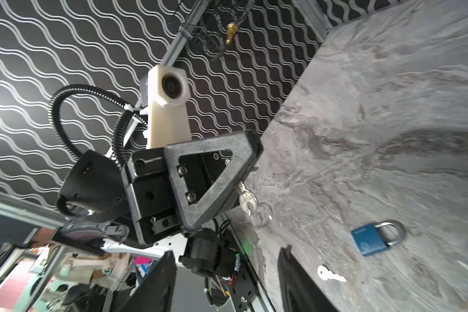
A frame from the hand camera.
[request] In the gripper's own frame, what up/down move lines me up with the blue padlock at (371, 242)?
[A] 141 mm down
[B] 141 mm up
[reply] [A] 141 mm down
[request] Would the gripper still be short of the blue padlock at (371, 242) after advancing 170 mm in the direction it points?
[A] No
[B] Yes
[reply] [A] No
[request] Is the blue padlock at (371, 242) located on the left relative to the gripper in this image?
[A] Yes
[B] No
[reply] [B] No
